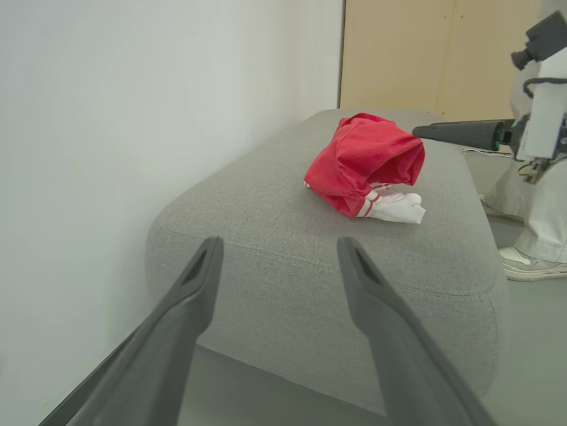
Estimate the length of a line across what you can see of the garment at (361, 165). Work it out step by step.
True size ≈ 14.2 cm
Opposite edges: (313, 161), (420, 171)
Apparent size = √((420 − 313)² + (171 − 161)²) = 107 px
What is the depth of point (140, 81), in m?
0.519
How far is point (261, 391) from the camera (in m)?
0.546
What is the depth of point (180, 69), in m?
0.598
